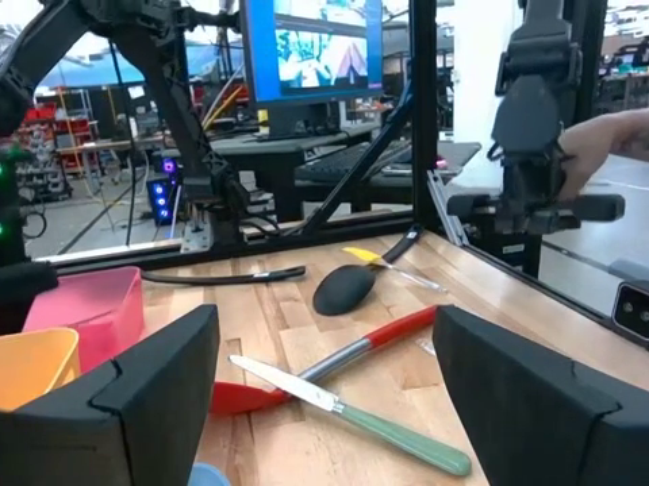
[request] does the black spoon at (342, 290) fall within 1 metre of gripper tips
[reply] Yes
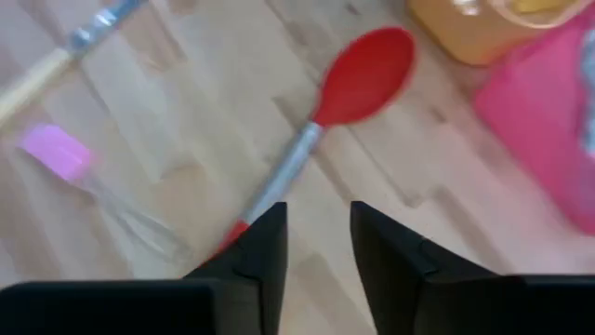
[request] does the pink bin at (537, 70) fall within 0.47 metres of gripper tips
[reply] Yes
